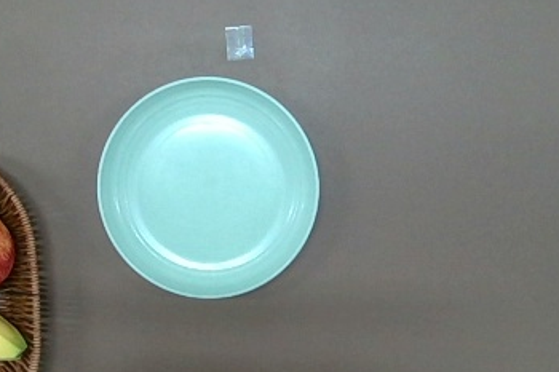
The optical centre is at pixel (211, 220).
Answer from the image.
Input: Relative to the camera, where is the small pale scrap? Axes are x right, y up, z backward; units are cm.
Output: (2.6, 16.1, -55.9)
